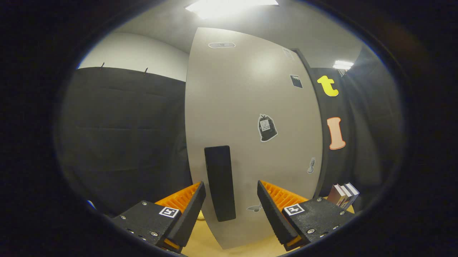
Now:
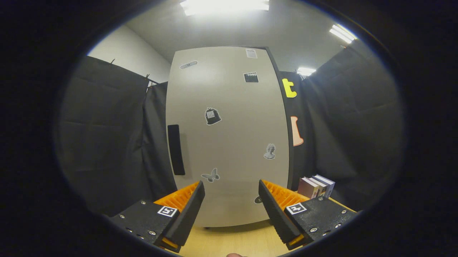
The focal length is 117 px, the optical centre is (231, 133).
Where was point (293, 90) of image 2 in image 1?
[334, 88]
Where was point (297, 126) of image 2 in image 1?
[340, 128]
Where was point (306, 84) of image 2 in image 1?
[345, 81]
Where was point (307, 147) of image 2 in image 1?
[349, 151]
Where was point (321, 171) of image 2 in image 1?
[356, 178]
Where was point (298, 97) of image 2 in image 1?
[340, 95]
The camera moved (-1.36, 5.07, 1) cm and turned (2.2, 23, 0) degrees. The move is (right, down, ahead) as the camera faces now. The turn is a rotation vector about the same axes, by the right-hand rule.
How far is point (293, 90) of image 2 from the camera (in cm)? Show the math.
Match in image 1: (334, 88)
Lens distortion: too large to triangulate
Depth by eye ≈ 101.5 cm
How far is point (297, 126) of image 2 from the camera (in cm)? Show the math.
Match in image 1: (340, 128)
Lens distortion: too large to triangulate
Depth by eye ≈ 93.1 cm
